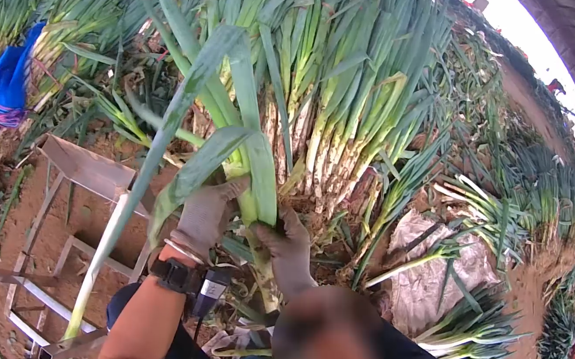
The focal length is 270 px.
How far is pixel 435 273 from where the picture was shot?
1.079 m

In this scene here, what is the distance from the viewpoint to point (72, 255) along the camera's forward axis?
604mm

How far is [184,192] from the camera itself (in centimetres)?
25.6

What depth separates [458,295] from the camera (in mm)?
1069

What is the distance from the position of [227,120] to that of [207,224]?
143mm

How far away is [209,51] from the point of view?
0.953 feet

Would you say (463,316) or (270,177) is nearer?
(270,177)

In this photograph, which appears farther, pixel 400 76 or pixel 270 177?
pixel 400 76

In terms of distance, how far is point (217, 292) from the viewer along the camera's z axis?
0.308 m

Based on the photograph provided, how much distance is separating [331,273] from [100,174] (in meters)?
0.772

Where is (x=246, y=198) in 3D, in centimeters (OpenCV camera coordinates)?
(-5.8, 2.7, 38.1)

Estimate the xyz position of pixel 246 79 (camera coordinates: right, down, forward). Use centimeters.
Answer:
(-5.1, -13.1, 33.2)

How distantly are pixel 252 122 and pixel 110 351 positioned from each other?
1.121 ft

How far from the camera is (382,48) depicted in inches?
28.96

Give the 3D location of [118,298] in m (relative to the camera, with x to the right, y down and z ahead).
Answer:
(-0.236, 0.167, 0.297)

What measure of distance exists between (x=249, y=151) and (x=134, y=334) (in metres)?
0.276

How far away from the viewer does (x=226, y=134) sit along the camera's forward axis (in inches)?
11.35

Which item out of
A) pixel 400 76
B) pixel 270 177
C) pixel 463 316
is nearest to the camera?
pixel 270 177

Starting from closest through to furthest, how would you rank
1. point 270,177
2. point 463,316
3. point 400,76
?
point 270,177, point 400,76, point 463,316

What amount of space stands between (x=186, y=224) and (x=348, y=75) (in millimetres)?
590

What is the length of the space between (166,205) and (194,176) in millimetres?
43

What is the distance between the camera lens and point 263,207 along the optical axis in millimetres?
387
